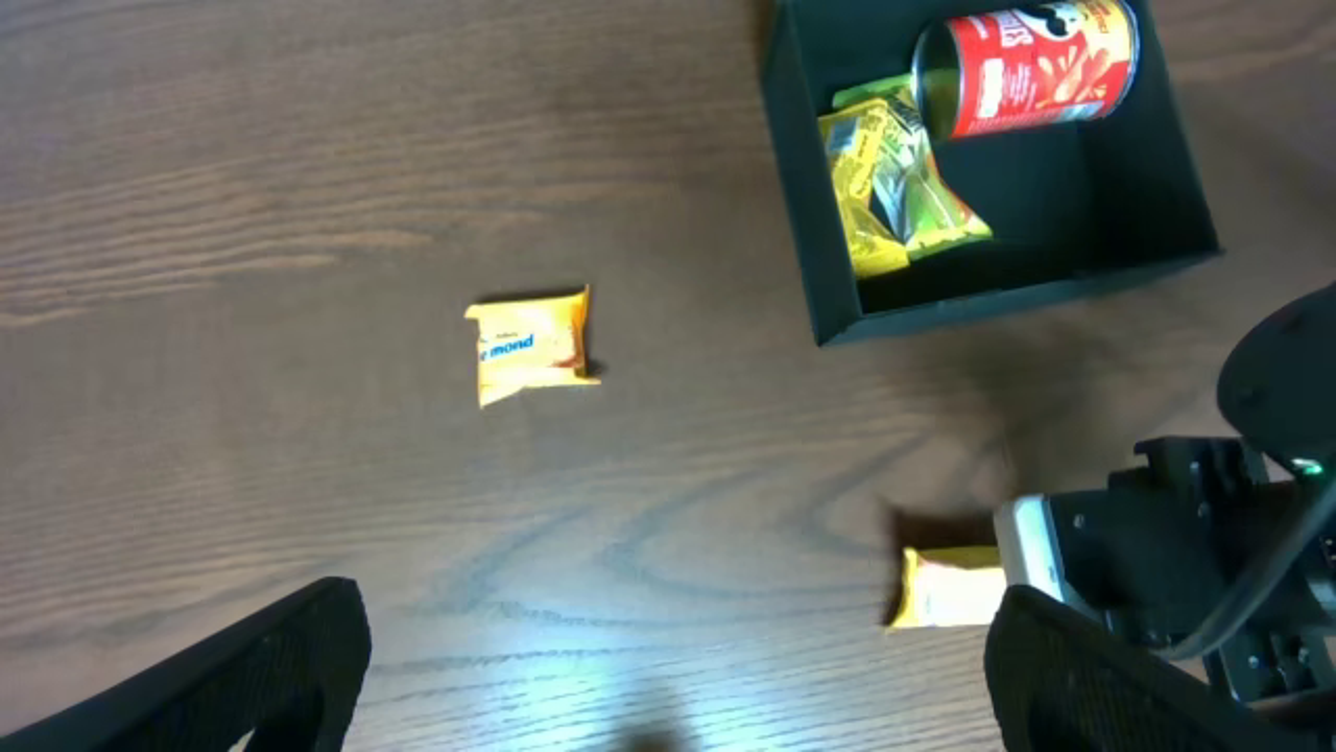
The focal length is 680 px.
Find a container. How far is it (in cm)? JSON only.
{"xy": [1082, 189], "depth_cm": 42.9}
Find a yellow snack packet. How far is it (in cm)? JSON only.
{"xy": [531, 331], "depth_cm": 39.2}
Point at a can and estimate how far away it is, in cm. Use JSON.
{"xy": [1028, 65], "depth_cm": 36.8}
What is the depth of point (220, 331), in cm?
41.7
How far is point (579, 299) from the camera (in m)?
0.40
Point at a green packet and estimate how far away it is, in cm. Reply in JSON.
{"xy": [934, 222], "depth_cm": 39.2}
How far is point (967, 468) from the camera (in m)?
0.41
